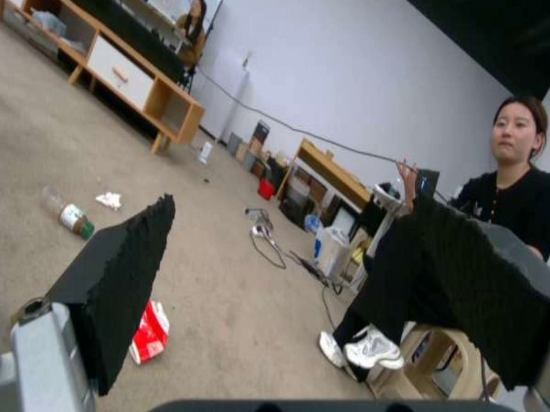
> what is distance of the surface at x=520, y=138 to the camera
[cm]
118.3 cm.
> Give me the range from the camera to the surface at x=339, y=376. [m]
1.297 m.
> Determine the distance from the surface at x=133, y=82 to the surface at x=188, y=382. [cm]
178.6 cm.
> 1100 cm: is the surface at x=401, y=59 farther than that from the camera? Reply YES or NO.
NO.
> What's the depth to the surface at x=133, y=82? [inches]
80.2 in.
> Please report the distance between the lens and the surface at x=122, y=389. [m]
0.622 m.
